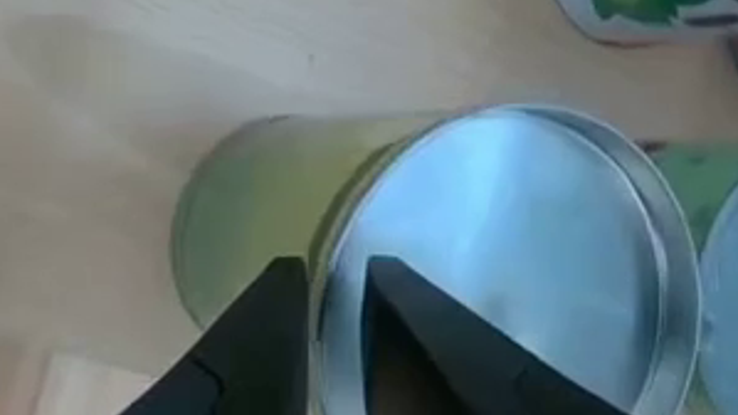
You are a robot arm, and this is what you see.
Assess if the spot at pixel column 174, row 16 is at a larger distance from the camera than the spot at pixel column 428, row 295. yep
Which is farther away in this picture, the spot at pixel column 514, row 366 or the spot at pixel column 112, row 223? the spot at pixel column 112, row 223
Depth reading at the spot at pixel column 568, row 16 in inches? 8.1 inches
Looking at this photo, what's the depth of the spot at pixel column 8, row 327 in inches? 6.2 inches
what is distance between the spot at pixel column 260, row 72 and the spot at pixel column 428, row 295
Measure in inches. 3.6 inches
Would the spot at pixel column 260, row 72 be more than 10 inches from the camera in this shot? nope
